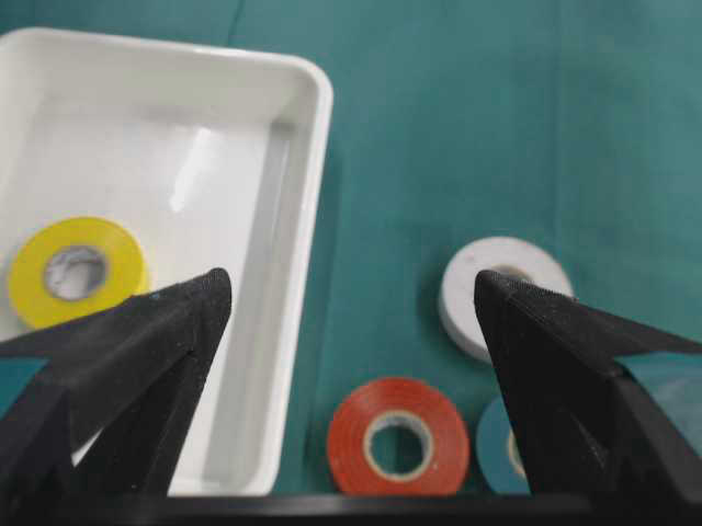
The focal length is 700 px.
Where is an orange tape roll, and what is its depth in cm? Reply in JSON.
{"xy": [386, 402], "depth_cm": 37.1}
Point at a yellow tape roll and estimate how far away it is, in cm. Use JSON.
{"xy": [93, 247], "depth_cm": 39.9}
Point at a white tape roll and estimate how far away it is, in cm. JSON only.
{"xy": [512, 256], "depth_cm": 41.5}
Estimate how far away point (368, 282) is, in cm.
42.3
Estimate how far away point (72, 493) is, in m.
0.091
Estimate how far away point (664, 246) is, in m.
0.445
